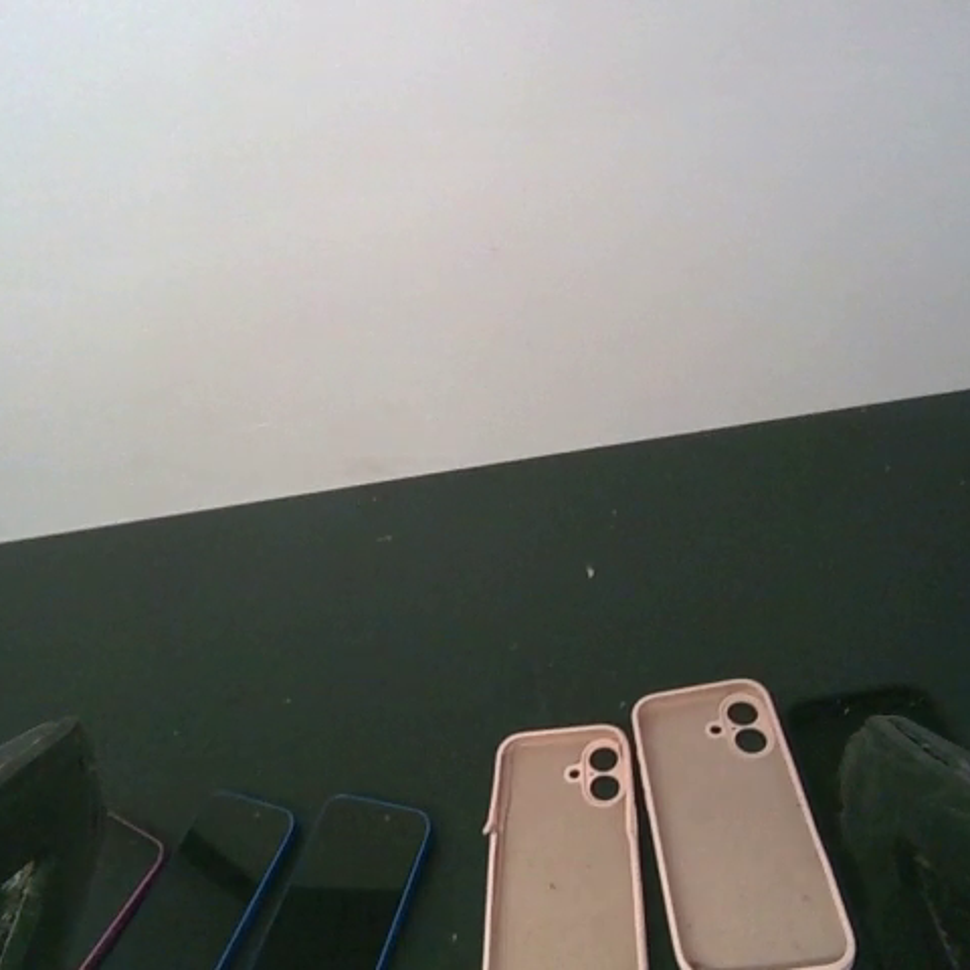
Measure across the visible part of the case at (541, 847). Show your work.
True span: about 7.7 cm
Edges: (490, 847), (637, 847)
Apparent span = 637 - 490 = 147 px
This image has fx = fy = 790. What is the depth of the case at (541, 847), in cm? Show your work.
Depth = focal length * true span / apparent span = 790 * 7.7 / 147 = 41.4 cm
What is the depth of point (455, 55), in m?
0.478
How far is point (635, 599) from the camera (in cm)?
52.0
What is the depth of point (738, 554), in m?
0.523
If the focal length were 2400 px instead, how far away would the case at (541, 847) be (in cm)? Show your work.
Depth = focal length * true span / apparent span = 2400 * 7.7 / 147 = 125.7 cm
